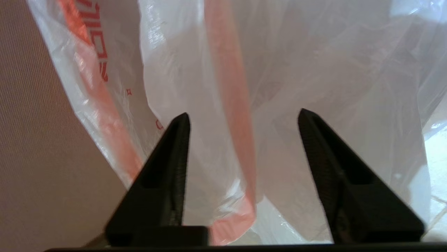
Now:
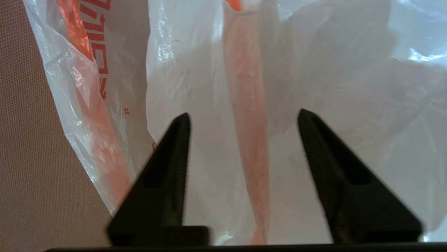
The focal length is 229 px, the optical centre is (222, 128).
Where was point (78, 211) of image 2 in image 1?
[93, 183]
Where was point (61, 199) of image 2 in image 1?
[79, 172]
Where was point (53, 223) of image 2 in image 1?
[74, 193]
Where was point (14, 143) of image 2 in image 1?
[34, 123]
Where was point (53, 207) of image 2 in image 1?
[73, 179]
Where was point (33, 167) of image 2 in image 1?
[52, 144]
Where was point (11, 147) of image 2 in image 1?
[33, 127]
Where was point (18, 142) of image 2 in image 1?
[37, 123]
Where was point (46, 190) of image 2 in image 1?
[65, 164]
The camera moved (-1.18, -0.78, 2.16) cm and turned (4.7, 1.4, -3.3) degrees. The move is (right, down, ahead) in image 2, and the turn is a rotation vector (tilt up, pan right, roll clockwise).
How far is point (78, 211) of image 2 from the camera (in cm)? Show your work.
Match in image 1: (93, 183)
Lens distortion: small
With the camera's turn undone = (93, 183) rotated by (-4.7, -1.4, 3.3) degrees = (79, 196)
Disparity in y = 196 - 211 = -15 px
Pixels from centre = 196 - 128 = 68 px
Depth = (focal length * move down - pixels from centre * move ahead) / disparity = (229 * (-0.78) - 68 * 2.16) / (-15) = (-178.62 - 146.88) / (-15) = -325.5 / (-15) = 21.7 cm
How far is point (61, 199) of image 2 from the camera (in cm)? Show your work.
Match in image 1: (79, 172)
Lens distortion: small
With the camera's turn undone = (79, 172) rotated by (-4.7, -1.4, 3.3) degrees = (65, 184)
Disparity in y = 184 - 199 = -15 px
Pixels from centre = 184 - 128 = 56 px
Depth = (focal length * move down - pixels from centre * move ahead) / disparity = (229 * (-0.78) - 56 * 2.16) / (-15) = (-178.62 - 120.96) / (-15) = -299.58 / (-15) = 20.0 cm
